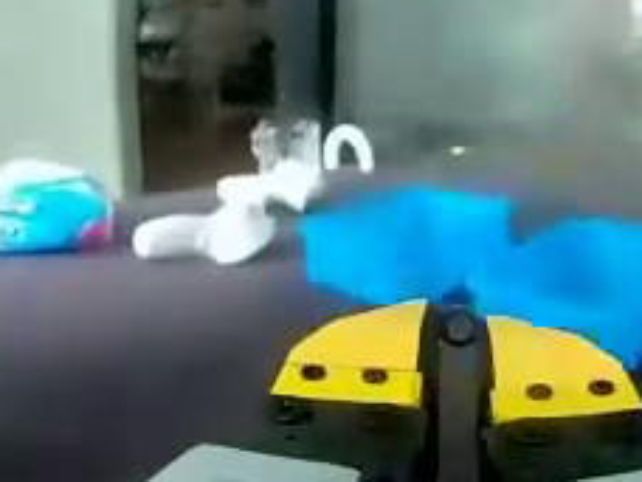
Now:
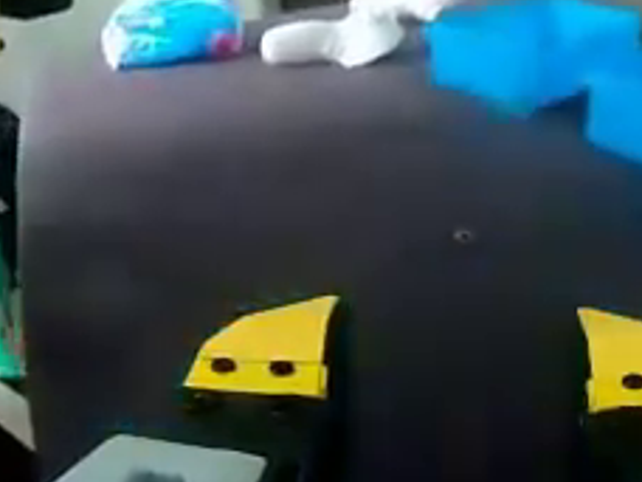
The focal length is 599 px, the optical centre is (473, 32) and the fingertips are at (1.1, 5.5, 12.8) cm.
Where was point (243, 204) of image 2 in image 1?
[141, 428]
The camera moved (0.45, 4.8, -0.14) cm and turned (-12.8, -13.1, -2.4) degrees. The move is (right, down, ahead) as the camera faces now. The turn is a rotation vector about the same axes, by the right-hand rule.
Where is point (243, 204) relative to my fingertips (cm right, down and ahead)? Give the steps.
Match in image 1: (141, 428)
Lens distortion: too large to triangulate
Depth ≈ 30.8 cm
Right of the camera ≈ -12.9 cm
Down from the camera ≈ 9.6 cm
Offset = (right, down, depth) - fingertips = (-12.9, 9.6, 30.8) - (1.1, 5.5, 12.8) = (-14.0, 4.1, 18.0) cm
Is that point where the fingertips would close? no
